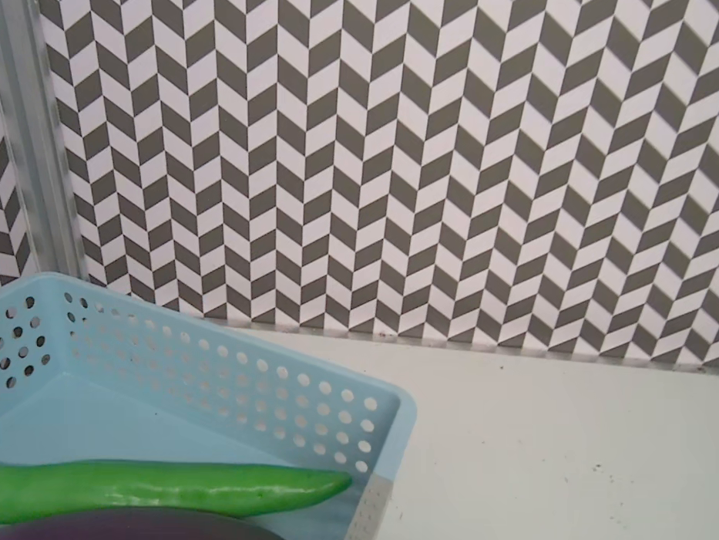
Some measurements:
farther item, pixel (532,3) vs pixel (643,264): pixel (643,264)
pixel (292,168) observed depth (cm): 44.5
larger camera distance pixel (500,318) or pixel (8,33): pixel (500,318)
